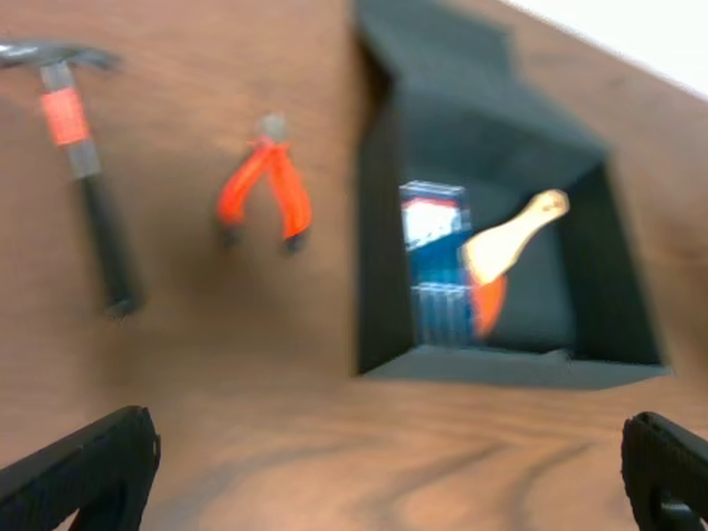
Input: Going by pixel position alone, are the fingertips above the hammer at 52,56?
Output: No.
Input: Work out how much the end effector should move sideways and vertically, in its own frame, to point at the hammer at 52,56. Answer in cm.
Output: 20.9 centimetres left / 6.0 centimetres up.
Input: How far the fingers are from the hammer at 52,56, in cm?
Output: 32.9 centimetres.
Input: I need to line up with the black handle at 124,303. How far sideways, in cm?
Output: 14.2 centimetres left.
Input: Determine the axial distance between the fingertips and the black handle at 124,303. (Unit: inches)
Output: 5.8 inches.
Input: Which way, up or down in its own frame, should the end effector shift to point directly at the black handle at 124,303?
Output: Down.
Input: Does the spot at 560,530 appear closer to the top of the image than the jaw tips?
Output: No.
